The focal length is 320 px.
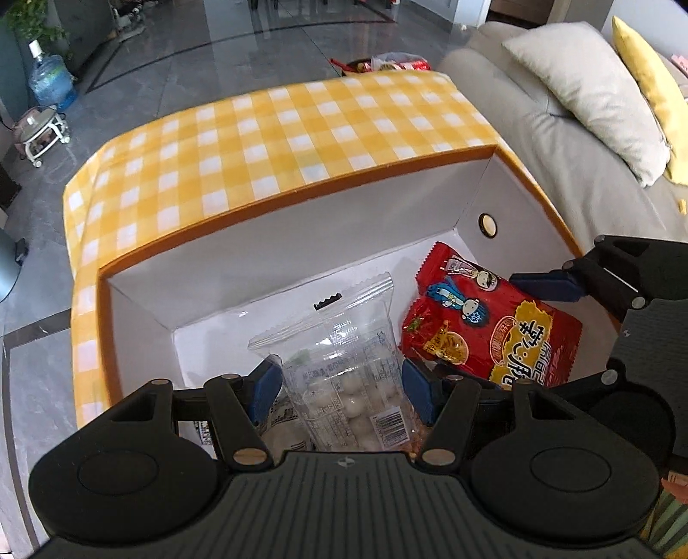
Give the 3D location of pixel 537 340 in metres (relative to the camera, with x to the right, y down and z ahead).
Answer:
(0.114, 0.031, 0.165)

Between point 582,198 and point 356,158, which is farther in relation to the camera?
point 582,198

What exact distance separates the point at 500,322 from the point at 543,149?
498 millimetres

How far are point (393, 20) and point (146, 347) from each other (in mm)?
2413

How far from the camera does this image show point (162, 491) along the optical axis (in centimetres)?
4.4

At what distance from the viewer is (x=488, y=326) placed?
6.68 inches

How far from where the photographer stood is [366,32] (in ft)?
4.852

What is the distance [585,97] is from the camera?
1.289ft

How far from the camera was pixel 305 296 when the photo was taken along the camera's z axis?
0.272 m

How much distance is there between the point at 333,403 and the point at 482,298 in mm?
105

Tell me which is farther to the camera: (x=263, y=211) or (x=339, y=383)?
(x=263, y=211)

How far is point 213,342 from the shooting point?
249 millimetres

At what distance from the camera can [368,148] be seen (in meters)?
0.359

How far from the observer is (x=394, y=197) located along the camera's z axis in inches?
8.67

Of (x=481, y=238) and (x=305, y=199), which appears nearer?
(x=305, y=199)

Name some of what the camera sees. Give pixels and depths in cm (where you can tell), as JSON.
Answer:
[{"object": "white pillow", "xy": [589, 90]}, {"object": "yellow checked tablecloth", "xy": [279, 129], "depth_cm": 37.0}, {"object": "grey sofa", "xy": [580, 150], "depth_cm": 43.5}, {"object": "snack-filled basket", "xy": [387, 64]}]

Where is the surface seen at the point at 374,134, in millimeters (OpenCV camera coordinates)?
(37, -193, 372)

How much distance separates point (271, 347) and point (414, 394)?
70mm
